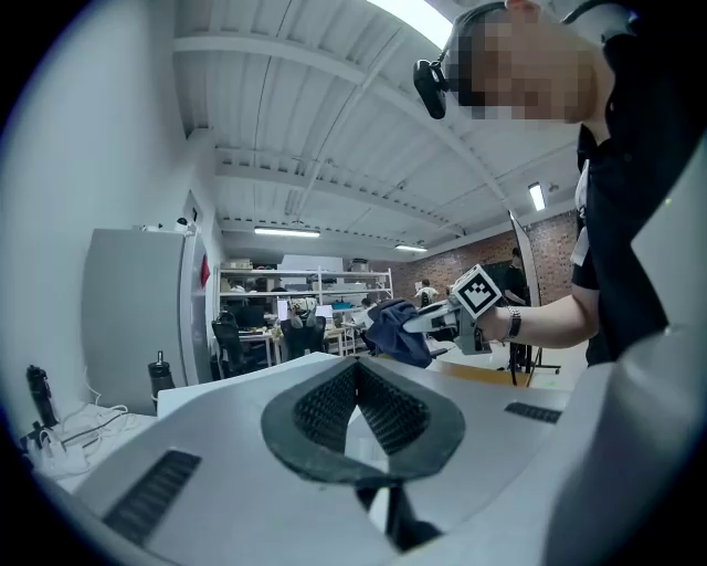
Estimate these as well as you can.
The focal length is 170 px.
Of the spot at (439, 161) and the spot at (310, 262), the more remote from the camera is the spot at (310, 262).
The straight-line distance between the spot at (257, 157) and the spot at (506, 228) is 5.2 meters.
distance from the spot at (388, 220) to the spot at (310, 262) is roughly 2.3 meters
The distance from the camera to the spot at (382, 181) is 2.3 meters.
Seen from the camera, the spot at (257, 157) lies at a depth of 1.6 meters.
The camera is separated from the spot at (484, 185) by 2.3 meters.
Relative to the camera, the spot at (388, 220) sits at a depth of 3.6 meters.
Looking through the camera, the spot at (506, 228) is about 3.2 meters away.
